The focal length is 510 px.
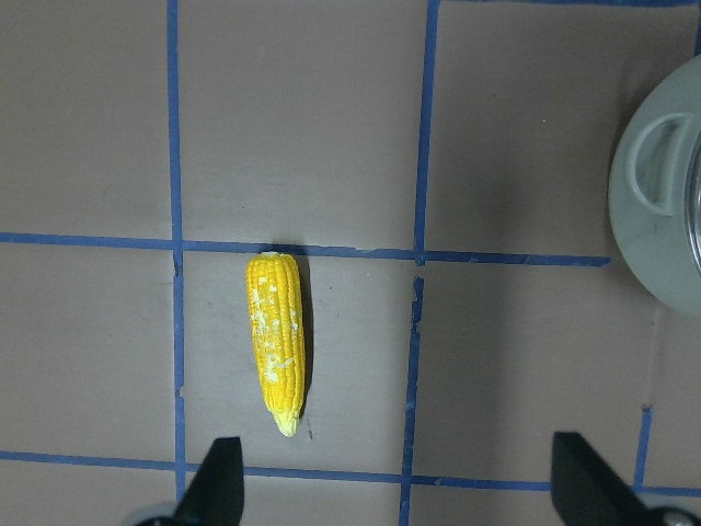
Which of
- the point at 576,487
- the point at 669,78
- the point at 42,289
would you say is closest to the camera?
the point at 576,487

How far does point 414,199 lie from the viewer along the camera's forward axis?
48.5cm

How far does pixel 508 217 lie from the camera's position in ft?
1.588

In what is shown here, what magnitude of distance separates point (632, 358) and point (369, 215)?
0.295 metres

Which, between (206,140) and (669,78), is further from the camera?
(206,140)

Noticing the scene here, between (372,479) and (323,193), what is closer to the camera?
(323,193)

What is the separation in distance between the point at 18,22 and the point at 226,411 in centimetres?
42.3

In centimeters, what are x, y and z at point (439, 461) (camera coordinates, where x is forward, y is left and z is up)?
(52.4, -8.9, -20.3)

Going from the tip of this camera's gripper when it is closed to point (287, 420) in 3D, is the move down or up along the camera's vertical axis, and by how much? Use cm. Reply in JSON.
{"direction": "down", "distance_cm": 9.1}

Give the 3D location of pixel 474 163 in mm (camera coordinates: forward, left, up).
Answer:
(478, -114, 95)

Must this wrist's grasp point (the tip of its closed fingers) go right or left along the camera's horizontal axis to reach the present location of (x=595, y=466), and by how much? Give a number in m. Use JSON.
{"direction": "right", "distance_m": 0.046}

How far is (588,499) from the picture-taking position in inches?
4.77

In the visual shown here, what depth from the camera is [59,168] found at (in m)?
0.492

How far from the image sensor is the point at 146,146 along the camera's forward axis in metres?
0.486

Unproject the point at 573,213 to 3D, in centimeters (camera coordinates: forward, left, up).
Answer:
(48.1, -20.8, 4.9)

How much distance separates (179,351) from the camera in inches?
20.33

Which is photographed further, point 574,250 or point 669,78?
point 574,250

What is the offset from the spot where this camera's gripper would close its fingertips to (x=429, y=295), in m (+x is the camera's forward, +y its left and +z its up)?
(0.338, -0.063, 0.028)

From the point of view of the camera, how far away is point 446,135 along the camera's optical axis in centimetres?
47.5

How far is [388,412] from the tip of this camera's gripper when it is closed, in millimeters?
370

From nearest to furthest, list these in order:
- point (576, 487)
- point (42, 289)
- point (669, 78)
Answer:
point (576, 487)
point (669, 78)
point (42, 289)

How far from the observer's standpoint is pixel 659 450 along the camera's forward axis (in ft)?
1.686

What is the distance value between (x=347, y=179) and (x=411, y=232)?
8.0 cm

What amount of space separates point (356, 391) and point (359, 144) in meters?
0.246

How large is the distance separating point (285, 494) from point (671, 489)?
40.0 centimetres

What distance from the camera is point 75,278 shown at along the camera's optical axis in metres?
0.508

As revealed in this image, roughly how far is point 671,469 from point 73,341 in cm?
62.5
